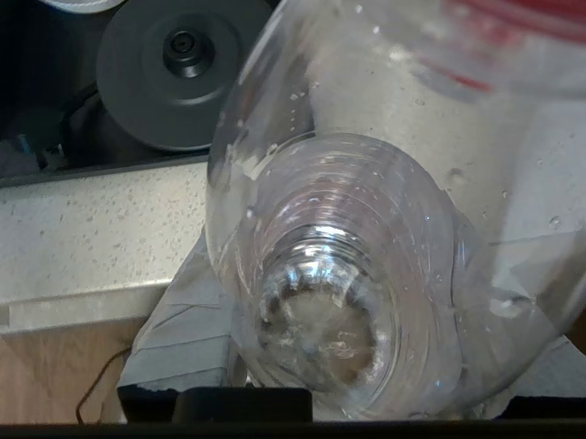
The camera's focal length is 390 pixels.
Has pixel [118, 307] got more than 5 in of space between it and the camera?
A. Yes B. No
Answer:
A
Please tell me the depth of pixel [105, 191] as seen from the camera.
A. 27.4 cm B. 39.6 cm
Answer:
A
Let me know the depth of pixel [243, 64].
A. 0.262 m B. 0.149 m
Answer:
A
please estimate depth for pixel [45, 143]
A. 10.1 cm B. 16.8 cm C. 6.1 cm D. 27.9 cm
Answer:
D
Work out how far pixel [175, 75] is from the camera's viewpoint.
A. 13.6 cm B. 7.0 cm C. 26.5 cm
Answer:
C
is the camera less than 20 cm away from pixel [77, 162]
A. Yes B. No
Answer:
B
